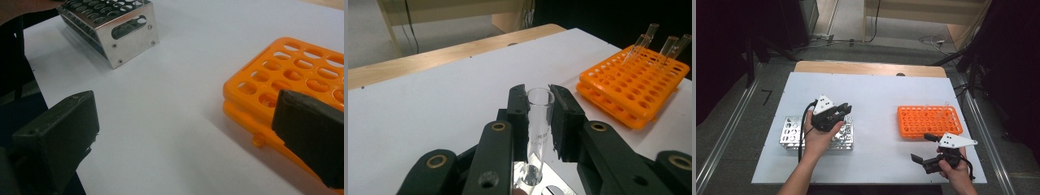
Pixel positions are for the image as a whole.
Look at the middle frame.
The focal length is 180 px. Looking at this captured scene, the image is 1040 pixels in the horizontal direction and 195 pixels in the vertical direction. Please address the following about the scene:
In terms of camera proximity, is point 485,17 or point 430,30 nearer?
point 430,30

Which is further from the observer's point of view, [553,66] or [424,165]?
[553,66]

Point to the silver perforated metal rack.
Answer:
(543, 183)

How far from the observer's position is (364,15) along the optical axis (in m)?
2.13

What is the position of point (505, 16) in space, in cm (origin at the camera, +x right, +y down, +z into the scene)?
(-15.6, -89.6, 194.9)

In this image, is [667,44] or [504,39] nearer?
[667,44]

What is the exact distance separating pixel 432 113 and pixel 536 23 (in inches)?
54.35

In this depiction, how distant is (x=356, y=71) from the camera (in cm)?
35.2

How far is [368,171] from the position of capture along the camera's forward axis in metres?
0.20

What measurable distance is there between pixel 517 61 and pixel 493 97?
0.13m

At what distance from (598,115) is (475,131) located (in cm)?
20.9

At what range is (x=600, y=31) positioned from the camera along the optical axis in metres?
1.14

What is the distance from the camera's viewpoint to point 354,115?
0.827ft

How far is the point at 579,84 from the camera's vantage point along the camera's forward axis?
1.066 ft

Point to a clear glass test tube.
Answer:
[538, 122]

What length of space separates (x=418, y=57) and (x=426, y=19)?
1.17 m

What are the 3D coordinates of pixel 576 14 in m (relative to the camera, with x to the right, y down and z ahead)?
(0.407, -0.594, 1.262)

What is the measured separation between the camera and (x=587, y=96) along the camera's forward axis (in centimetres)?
31.2

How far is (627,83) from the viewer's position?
300 mm
